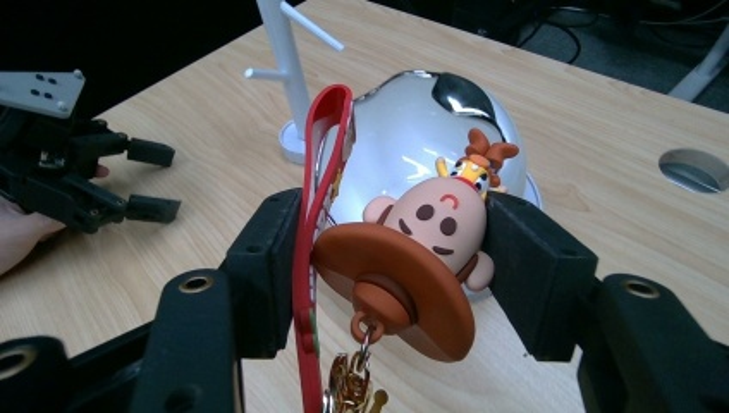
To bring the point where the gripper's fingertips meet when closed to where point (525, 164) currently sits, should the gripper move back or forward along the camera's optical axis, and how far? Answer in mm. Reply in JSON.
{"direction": "forward", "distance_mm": 104}

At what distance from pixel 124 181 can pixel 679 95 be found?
152.3 cm

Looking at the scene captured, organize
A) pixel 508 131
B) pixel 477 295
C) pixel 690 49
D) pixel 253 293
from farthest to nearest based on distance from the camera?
1. pixel 690 49
2. pixel 477 295
3. pixel 508 131
4. pixel 253 293

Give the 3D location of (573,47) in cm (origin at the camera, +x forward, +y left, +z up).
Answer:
(143.7, -81.1, 61.5)

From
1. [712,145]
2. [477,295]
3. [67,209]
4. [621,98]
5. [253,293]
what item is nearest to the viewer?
[253,293]

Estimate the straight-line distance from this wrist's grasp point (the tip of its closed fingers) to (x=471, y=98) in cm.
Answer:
12.5

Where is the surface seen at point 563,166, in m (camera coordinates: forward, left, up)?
(0.320, -0.171, 0.034)

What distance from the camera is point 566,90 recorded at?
1.245 feet

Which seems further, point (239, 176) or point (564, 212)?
point (239, 176)

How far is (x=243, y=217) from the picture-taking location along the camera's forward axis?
33.3cm

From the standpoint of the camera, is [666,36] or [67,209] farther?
[666,36]

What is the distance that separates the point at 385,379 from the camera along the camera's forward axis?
235 millimetres

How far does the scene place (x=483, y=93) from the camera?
0.691ft

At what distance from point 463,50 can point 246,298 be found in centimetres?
45.0

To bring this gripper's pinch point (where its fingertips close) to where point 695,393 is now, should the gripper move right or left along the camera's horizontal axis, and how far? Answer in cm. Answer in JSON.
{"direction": "right", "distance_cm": 3.2}

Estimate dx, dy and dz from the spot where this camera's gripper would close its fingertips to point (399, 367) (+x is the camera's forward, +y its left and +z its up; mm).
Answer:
(126, -14, -96)

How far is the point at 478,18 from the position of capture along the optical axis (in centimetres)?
146.2

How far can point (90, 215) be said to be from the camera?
10.89 inches

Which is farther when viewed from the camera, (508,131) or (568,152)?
(568,152)

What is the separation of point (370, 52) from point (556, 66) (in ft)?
0.709

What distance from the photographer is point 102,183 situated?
387 millimetres

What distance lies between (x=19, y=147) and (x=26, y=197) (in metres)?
0.036

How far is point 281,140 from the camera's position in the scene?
36.6 centimetres

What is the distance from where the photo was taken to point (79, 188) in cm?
28.9

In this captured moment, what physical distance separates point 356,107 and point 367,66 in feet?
0.699

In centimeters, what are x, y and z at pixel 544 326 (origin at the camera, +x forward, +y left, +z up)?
(7.3, -3.5, -2.4)

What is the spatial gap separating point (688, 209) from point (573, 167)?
0.274ft
